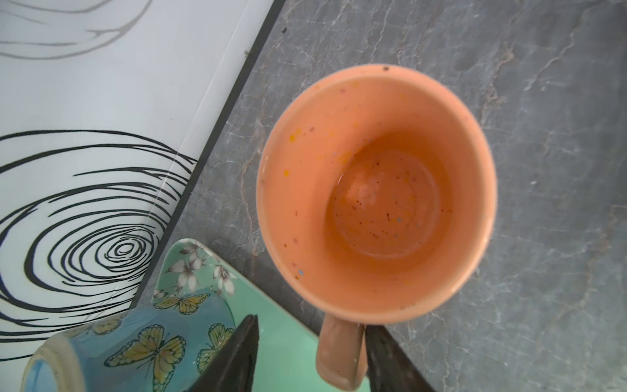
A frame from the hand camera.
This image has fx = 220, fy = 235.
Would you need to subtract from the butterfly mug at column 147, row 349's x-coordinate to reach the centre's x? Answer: No
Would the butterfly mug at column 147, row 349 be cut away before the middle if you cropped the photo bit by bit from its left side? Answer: Yes
